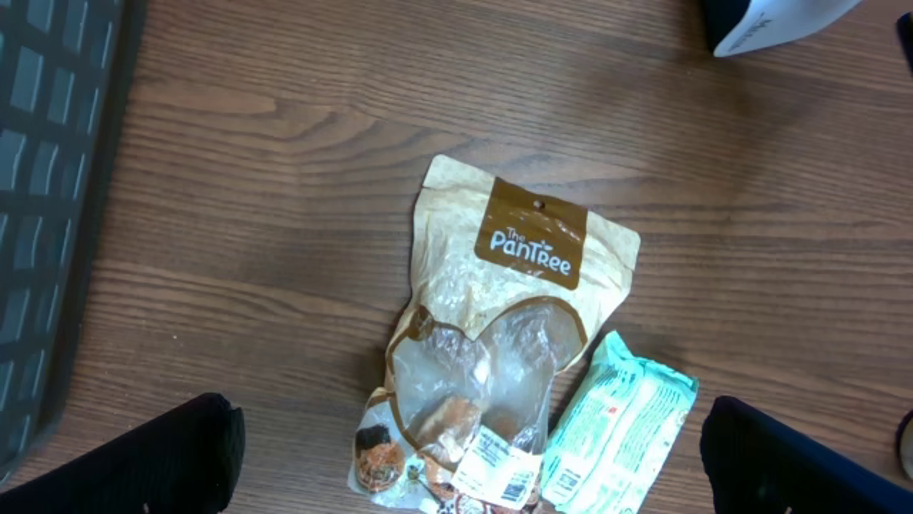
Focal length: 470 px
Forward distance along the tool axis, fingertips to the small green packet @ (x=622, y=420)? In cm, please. The small green packet @ (x=622, y=420): 15.5 cm.
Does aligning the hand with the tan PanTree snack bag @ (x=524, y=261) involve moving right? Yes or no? yes
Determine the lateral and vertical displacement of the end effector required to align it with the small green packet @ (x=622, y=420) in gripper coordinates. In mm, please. Move the gripper 108 mm to the right and 157 mm down.
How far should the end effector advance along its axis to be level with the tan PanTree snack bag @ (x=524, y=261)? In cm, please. Around 18.5 cm to go.
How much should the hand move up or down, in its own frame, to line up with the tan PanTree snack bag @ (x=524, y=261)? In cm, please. Go 5.6 cm down.
